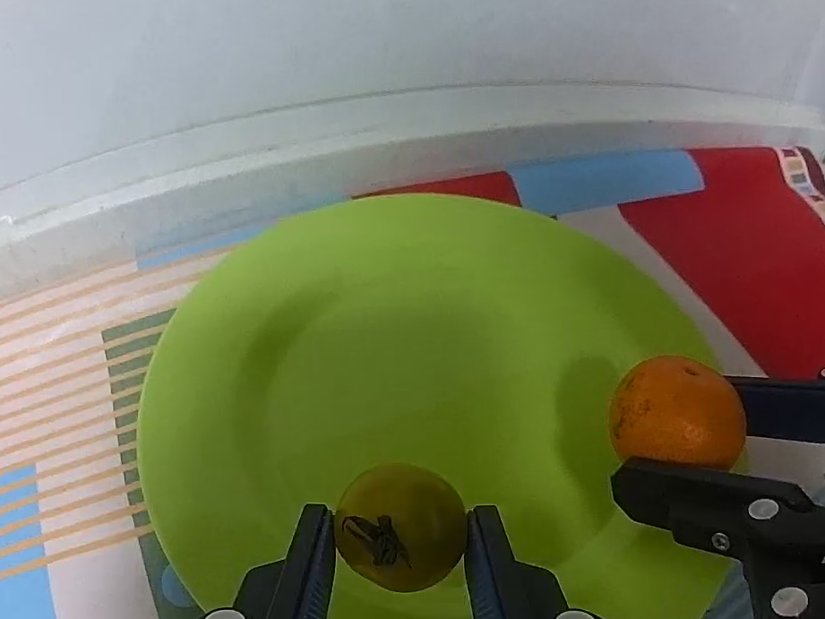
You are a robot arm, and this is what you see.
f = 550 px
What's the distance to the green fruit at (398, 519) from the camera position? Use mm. About 107 millimeters
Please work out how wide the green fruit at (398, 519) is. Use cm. About 2.8 centimeters
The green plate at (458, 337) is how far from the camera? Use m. About 0.215 meters
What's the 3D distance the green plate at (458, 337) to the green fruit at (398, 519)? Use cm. About 11.8 centimeters
